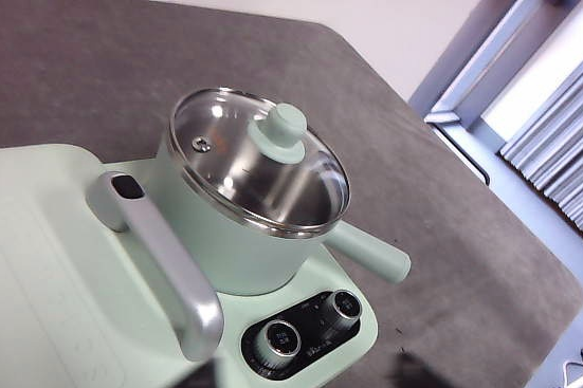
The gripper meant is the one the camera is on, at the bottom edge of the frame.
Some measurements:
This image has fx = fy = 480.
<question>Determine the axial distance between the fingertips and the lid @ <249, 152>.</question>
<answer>10 inches.</answer>
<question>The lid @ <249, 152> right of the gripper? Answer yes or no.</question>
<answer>No.</answer>
